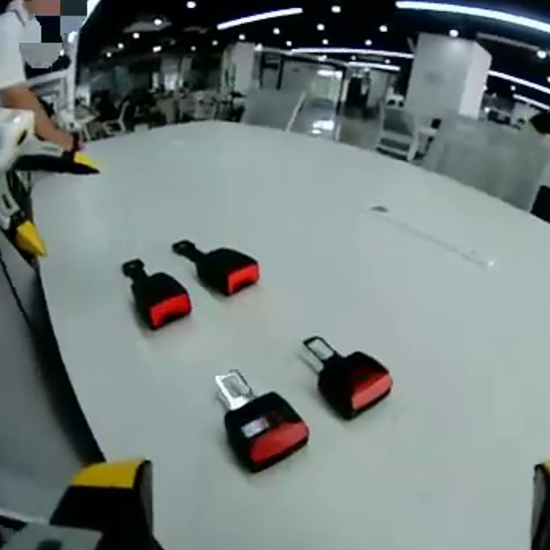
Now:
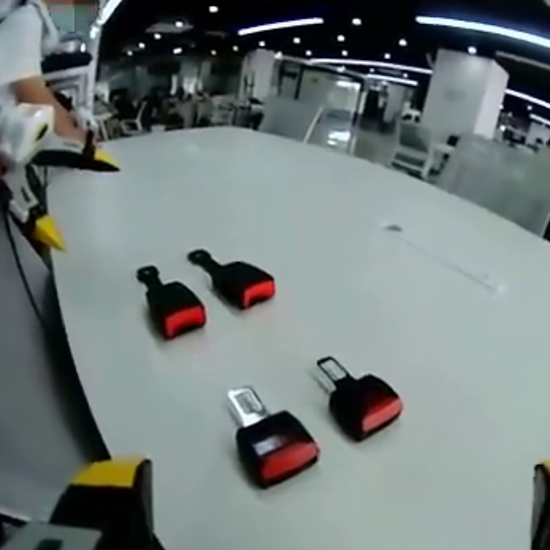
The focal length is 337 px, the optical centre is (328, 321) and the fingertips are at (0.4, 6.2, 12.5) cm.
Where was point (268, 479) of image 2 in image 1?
[258, 462]
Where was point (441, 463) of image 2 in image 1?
[434, 441]
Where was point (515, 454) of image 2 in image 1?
[510, 432]
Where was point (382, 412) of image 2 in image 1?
[372, 389]
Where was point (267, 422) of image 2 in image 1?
[254, 404]
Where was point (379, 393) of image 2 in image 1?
[368, 370]
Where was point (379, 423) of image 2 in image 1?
[369, 401]
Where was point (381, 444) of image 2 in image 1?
[372, 422]
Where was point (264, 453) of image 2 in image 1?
[252, 435]
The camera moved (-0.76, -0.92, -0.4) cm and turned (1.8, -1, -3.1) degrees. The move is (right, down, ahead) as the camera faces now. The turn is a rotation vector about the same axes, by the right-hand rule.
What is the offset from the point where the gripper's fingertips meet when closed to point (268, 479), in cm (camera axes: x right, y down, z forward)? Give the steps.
In image 1: (258, 462)
Lens distortion: noticeable, but triangulation still works here
Corrected for the turn = (258, 462) rotated by (-1.8, 1, 3.1) degrees = (255, 470)
Shift in x = 255 - 268 = -13 px
Pixels from centre = 255 - 328 = -73 px
Depth = (focal length · move right - pixels from centre · move ahead) / shift = (337 · (-0.76) - (-73) · (-0.4)) / (-13) = (-256.12 - 29.2) / (-13) = -285.32 / (-13) = 21.9 cm
Right of the camera ≈ -4.3 cm
Down from the camera ≈ 11.3 cm
From the fingertips = (right, down, depth) - fingertips = (-4.3, 11.3, 21.9) - (0.4, 6.2, 12.5) = (-4.7, 5.1, 9.4) cm
Between the fingers? no
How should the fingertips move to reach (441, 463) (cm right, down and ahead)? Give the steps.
In image 1: (434, 441)
Lens distortion: too large to triangulate
Depth by eye ≈ 25.6 cm
Right of the camera ≈ 9.6 cm
Down from the camera ≈ 12.1 cm
From the fingertips = (right, down, depth) - fingertips = (9.6, 12.1, 25.6) - (0.4, 6.2, 12.5) = (9.2, 5.9, 13.1) cm
Between the fingers? no
